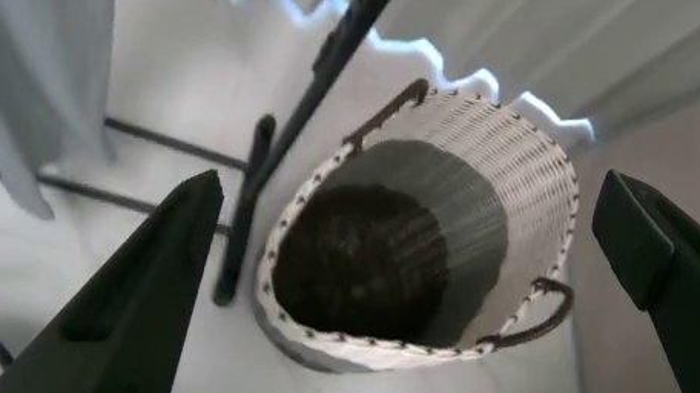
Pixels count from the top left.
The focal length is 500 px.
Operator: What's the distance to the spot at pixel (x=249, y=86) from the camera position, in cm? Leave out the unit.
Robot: 108.7
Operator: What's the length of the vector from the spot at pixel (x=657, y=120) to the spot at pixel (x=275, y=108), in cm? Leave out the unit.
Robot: 93.9
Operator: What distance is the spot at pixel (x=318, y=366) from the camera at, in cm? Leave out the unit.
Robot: 85.8
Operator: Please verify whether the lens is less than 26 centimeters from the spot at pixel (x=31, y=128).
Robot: nope
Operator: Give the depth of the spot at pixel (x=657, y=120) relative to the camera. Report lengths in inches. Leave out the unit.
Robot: 47.3
